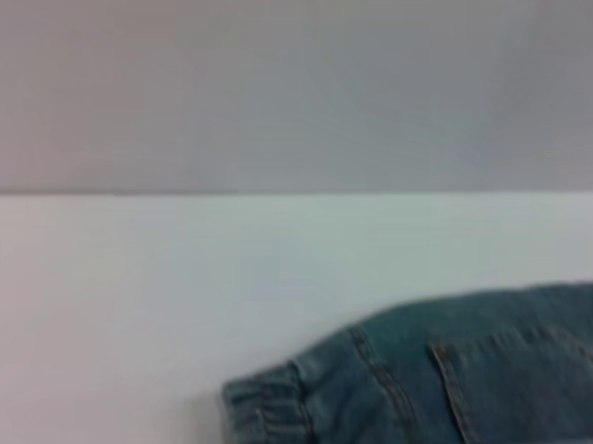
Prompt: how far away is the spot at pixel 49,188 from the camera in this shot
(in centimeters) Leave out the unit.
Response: 42.9

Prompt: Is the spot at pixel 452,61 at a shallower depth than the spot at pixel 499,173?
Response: Yes.

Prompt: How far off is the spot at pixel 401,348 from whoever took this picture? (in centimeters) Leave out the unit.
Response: 35.1

